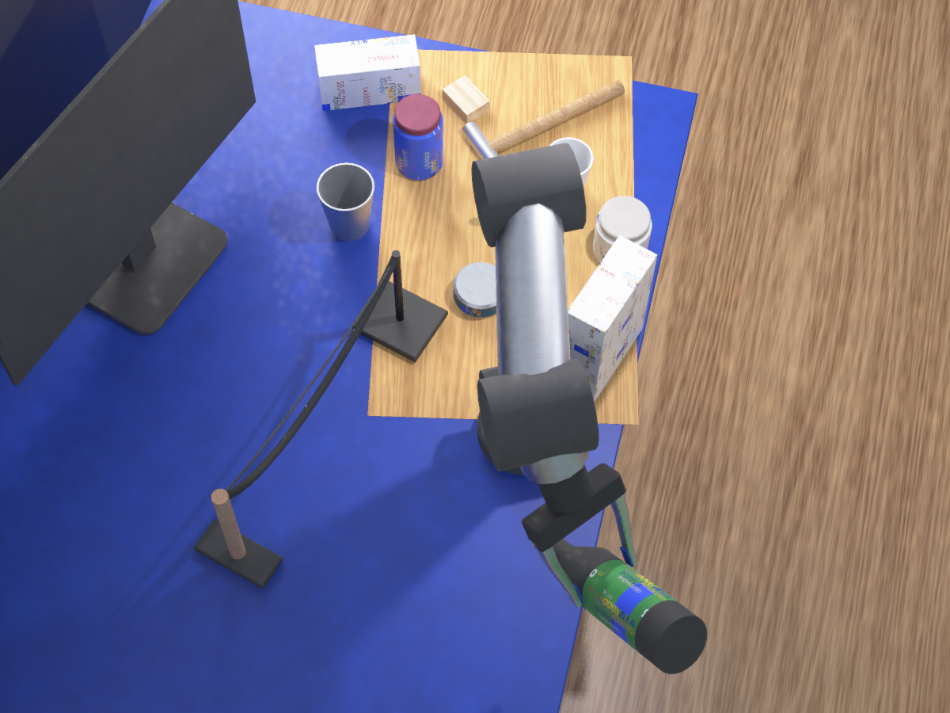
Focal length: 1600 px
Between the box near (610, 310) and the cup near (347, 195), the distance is 2 feet.
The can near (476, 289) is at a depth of 8 feet.
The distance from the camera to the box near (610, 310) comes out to 7 feet.
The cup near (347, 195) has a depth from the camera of 8 feet.
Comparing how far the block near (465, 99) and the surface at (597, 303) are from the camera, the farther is the block near (465, 99).
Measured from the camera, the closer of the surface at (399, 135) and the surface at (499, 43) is the surface at (399, 135).
